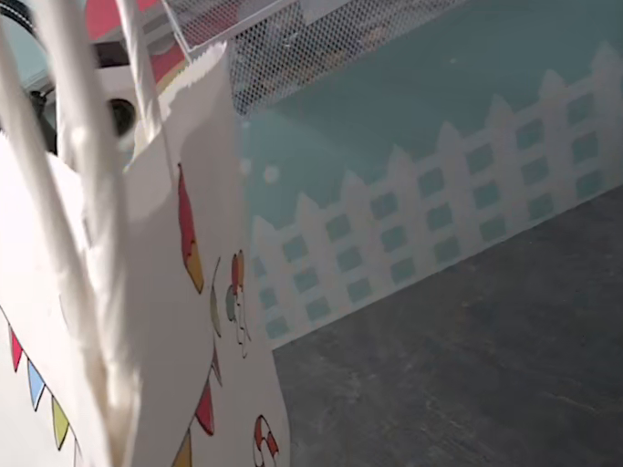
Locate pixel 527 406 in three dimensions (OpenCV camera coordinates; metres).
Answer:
(0.192, 0.158, 0.672)

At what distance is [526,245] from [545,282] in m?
0.070

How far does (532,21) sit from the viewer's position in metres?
0.827

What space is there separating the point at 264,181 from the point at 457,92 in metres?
0.238

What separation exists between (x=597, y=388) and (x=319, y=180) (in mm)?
351

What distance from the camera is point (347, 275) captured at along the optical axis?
0.893 m

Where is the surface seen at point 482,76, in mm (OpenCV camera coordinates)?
(177, -164, 836)

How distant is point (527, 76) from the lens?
33.65 inches

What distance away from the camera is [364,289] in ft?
2.989

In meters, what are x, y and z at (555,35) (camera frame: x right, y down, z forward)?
(0.249, -0.201, 0.843)

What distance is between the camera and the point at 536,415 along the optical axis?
0.661 metres

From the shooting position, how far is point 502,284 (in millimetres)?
823

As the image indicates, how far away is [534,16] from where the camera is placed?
0.827 metres

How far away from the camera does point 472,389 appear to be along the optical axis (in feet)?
2.310

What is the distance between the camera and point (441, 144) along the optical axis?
85.6 cm
